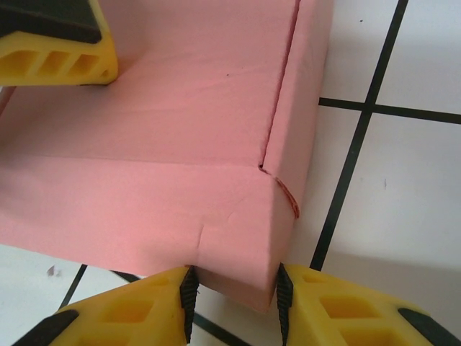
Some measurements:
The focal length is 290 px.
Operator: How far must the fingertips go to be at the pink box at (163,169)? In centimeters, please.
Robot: I estimate 4.4 cm.
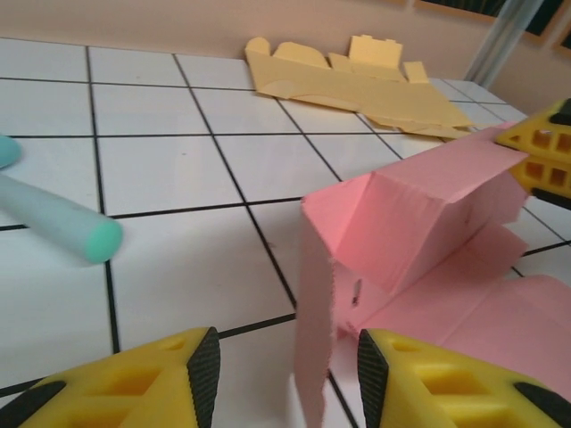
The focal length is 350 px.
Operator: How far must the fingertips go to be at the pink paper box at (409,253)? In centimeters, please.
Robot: I estimate 7.7 cm.
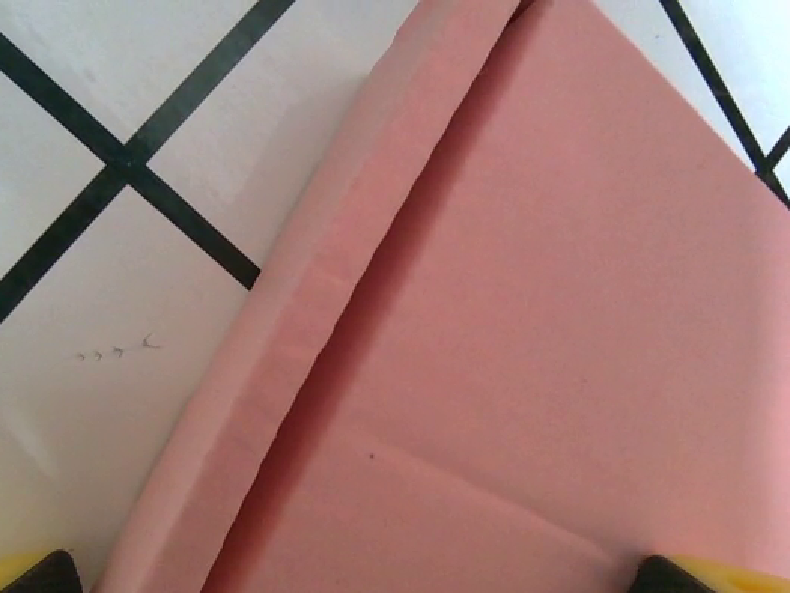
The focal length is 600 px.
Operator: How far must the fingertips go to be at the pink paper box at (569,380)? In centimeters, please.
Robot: I estimate 4.5 cm.
